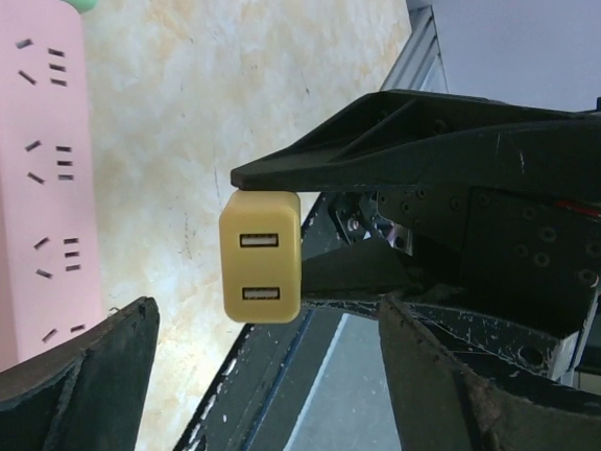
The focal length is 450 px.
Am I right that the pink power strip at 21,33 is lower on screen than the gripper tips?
no
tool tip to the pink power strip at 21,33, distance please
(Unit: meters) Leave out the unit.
0.154
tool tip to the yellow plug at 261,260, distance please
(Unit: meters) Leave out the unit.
0.017
